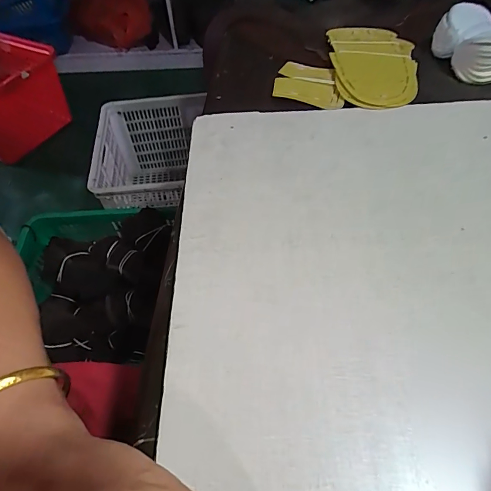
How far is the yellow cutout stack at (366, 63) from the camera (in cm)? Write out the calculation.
Edges: (332, 65), (417, 65)
Actual span ~ 10.4 cm
Apparent span = 417 - 332 = 85 px
Focal length ~ 370 px
Distance = focal length * actual span / apparent span = 370 * 10.4 / 85 = 45.3 cm
